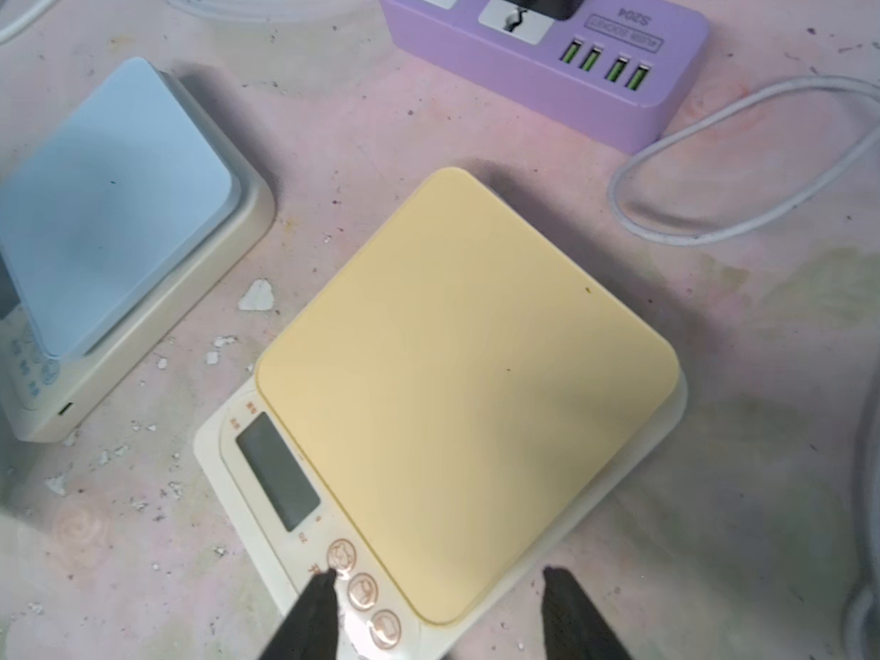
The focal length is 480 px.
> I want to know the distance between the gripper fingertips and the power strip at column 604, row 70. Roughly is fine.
Measured at the fingertips, my distance to the power strip at column 604, row 70 is 20 centimetres.
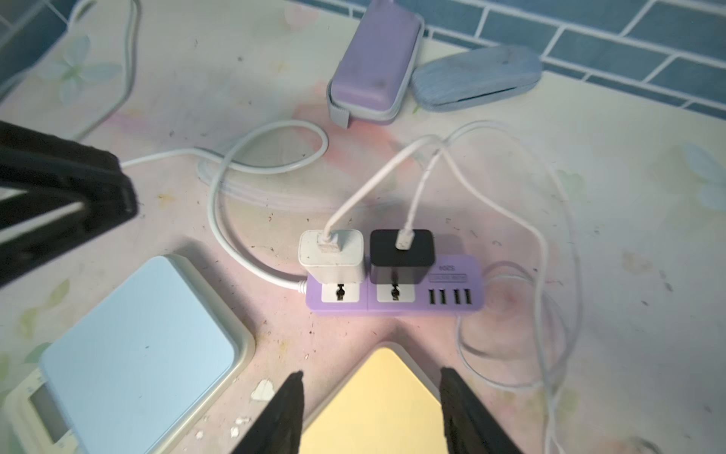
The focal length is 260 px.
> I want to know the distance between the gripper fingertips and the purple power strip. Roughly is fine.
Measured at the fingertips, my distance to the purple power strip is 15 centimetres.
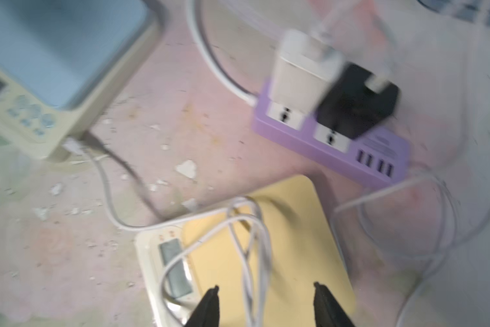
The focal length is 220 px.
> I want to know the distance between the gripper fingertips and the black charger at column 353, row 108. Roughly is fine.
Measured at the fingertips, my distance to the black charger at column 353, row 108 is 15 centimetres.
